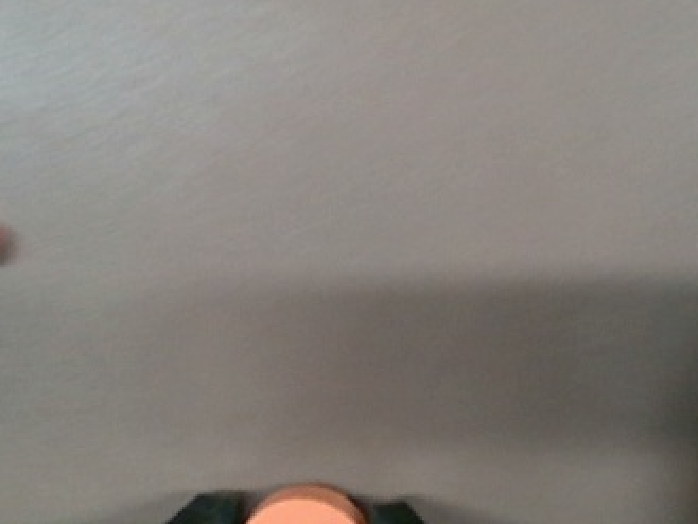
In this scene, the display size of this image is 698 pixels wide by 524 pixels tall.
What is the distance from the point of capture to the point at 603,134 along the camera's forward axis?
15.2 cm

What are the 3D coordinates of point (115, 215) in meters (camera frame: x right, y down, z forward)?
(-0.044, -0.009, 0.156)

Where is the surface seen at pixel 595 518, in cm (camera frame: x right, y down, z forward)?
(4.7, 4.9, 15.8)

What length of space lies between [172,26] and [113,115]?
20 mm

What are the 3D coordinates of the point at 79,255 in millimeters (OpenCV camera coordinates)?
(-51, -1, 156)

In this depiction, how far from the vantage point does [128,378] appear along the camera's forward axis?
6.23 inches

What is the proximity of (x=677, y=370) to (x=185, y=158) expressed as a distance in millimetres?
101

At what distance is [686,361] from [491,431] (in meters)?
0.039

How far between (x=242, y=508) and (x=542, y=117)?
9.4cm

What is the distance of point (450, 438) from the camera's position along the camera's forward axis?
158 millimetres

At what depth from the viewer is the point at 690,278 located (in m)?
0.154

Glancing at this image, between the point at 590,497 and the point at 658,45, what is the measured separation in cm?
8.7

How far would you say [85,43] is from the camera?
153 millimetres

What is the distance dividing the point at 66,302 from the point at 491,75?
9.1 centimetres

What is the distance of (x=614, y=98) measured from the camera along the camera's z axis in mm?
152

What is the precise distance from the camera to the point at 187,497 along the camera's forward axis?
0.525 feet

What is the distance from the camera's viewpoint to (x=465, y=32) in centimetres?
15.1

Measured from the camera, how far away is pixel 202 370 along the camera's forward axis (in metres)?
0.158
